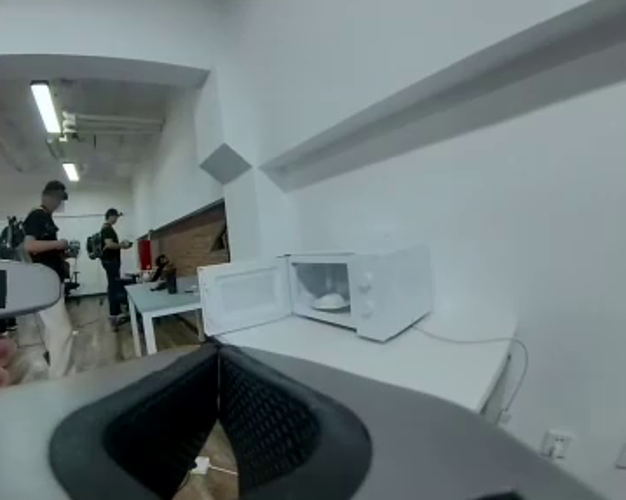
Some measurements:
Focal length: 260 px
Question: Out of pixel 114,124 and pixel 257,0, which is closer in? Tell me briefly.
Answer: Going with pixel 257,0.

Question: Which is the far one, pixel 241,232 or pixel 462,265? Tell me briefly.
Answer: I'd go with pixel 241,232.

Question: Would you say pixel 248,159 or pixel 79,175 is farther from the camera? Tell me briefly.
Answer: The more distant is pixel 79,175.

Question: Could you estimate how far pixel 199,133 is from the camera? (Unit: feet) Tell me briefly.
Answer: The camera is 4.8 feet from pixel 199,133.

